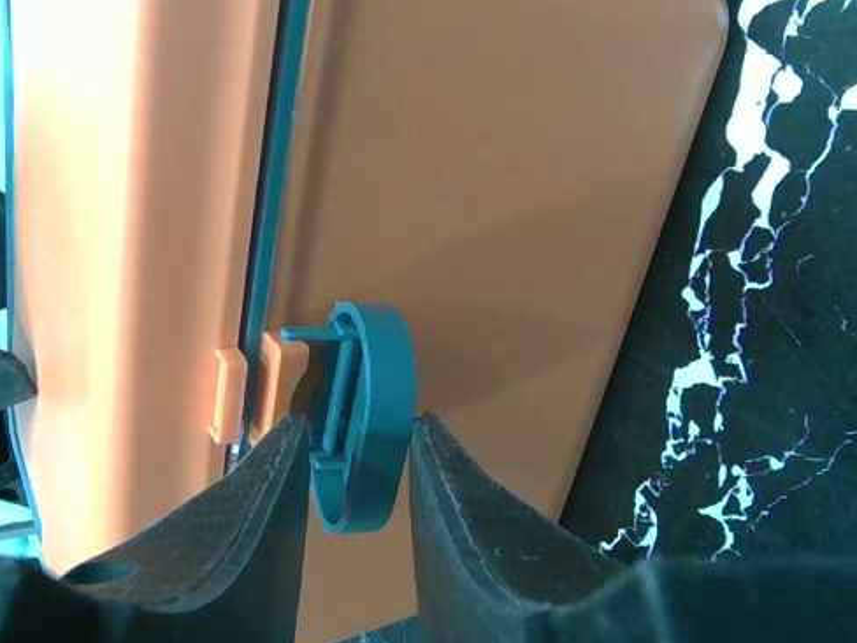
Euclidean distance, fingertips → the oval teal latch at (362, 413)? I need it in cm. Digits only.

0.7

